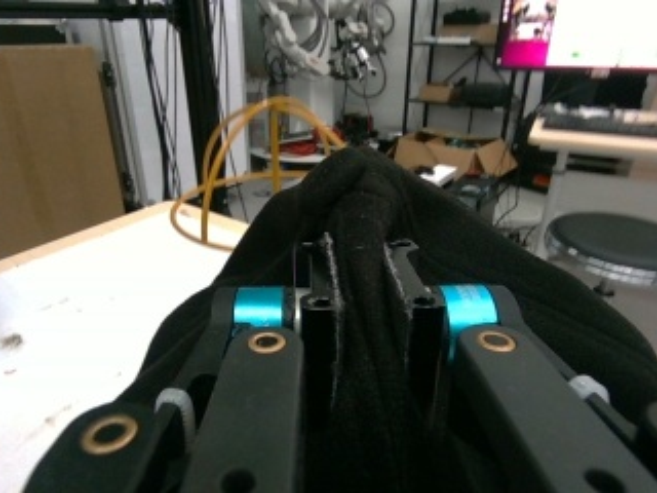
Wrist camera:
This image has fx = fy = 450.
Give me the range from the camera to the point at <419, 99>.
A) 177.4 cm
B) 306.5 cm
B

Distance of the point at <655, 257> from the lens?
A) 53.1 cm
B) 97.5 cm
B

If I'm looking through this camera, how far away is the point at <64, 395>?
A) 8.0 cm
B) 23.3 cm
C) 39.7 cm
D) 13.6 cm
C

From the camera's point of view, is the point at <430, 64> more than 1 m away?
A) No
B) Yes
B

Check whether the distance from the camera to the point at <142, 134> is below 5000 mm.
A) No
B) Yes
B

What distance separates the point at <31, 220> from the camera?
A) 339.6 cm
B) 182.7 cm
B

